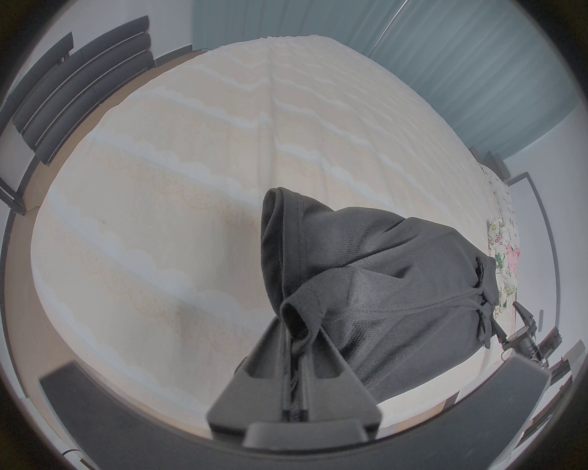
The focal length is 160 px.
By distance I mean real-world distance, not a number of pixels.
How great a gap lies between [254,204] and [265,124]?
91 mm

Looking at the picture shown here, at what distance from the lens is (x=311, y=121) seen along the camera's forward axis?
160 mm

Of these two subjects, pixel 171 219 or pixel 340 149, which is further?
pixel 340 149

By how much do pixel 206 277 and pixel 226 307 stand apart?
0.069ft

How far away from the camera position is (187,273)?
0.08 meters

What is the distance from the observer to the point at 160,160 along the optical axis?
0.311 ft

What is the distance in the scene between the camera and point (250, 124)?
0.13 metres

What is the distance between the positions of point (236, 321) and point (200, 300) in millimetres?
25

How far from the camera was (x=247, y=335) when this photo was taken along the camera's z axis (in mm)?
84

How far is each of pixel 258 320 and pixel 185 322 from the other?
0.04m

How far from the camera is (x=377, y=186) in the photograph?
0.16 m

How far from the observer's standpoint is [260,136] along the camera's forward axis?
12.9cm

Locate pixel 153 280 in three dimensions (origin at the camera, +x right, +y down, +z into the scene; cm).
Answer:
(-8.5, 2.8, 7.5)

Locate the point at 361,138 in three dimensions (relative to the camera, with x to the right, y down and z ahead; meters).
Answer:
(0.090, -0.126, 0.179)

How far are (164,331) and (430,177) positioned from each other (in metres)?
0.39

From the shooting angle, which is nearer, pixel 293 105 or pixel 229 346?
pixel 229 346

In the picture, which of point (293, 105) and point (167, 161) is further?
point (293, 105)

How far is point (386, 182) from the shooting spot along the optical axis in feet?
0.54

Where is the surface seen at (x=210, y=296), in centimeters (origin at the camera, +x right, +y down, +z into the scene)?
(-4.8, 3.6, 8.4)

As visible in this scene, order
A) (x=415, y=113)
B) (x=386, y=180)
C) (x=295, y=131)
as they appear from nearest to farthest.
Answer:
(x=295, y=131), (x=386, y=180), (x=415, y=113)

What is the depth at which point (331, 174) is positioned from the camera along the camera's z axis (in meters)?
0.14

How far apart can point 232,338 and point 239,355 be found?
0.038 feet

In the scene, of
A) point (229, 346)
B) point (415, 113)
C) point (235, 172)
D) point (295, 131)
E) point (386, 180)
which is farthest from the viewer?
point (415, 113)
